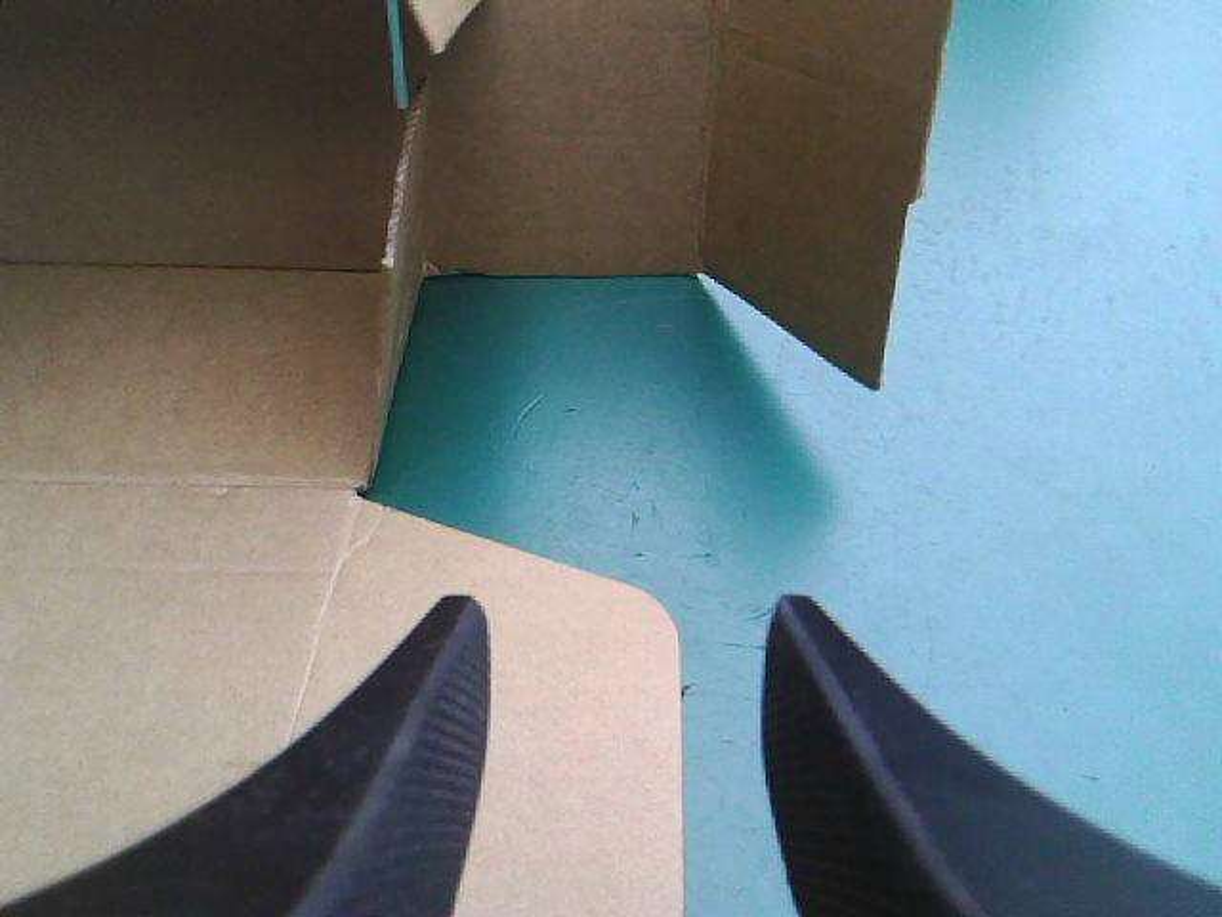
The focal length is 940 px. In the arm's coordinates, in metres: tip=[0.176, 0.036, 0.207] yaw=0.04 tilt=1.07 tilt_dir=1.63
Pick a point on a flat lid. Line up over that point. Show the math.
Flat lid: at (189, 633)
Where the gripper would land: (623, 909)
Error right in the picture: about -0.118 m
Error up in the picture: about 0.067 m
Picture right, in the arm's axes = (cos(yaw), sin(yaw)) = (cos(0.04), sin(0.04)) = (0.999, 0.040)
Picture up, in the arm's axes = (-sin(yaw), cos(yaw)) = (-0.040, 0.999)
Move = error right * picture right + error up * picture up = -0.118 * (0.999, 0.040) + 0.067 * (-0.040, 0.999) = (-0.121, 0.062) m
Target = tip + move = (0.176, 0.036) + (-0.121, 0.062) = (0.055, 0.098) m
Length of the move = sqrt((-0.121)^2 + 0.062^2) = 0.136 m
Lined up before the move (within 0.02 m)? 0.136 >= 0.02, so no
